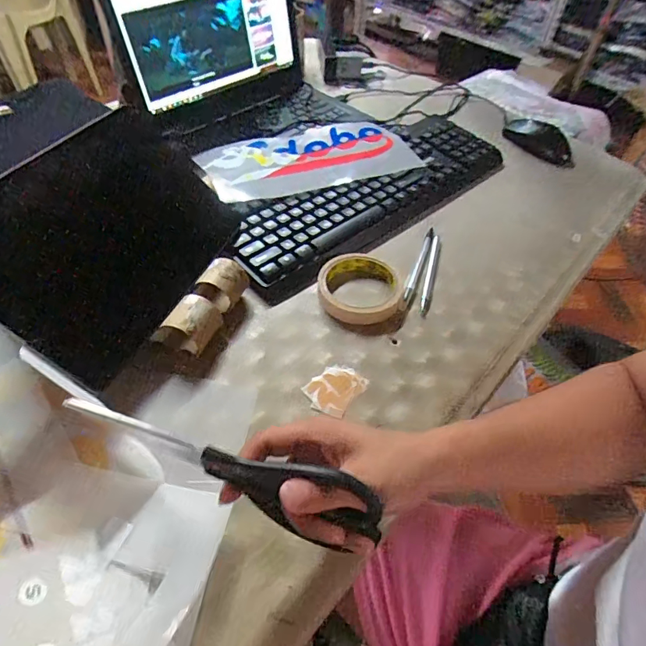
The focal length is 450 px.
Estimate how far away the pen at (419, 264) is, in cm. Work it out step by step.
Edges: (432, 228), (406, 306)
Real span across the view ≈ 9.8 cm
Span in pixels = √((432 − 406)² + (306 − 228)²) = 82 px
Depth = focal length × real span ÷ span in pixels = 450 × 9.8 ÷ 82 = 53.8 cm
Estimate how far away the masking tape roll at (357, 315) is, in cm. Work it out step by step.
Edges: (317, 289), (403, 289)
Real span across the view ≈ 9.6 cm
Span in pixels = 403 − 317 = 86 px
Depth = focal length × real span ÷ span in pixels = 450 × 9.6 ÷ 86 = 50.2 cm
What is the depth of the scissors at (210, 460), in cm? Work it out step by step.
Edges: (68, 399), (380, 529)
Real span across the view ≈ 20.1 cm
Span in pixels = √((380 − 68)² + (529 − 399)²) = 338 px
Depth = focal length × real span ÷ span in pixels = 450 × 20.1 ÷ 338 = 26.8 cm
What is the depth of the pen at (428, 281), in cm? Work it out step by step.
Edges: (438, 235), (422, 317)
Real span across the view ≈ 9.7 cm
Span in pixels = √((438 − 422)² + (317 − 235)²) = 84 px
Depth = focal length × real span ÷ span in pixels = 450 × 9.7 ÷ 84 = 52.0 cm
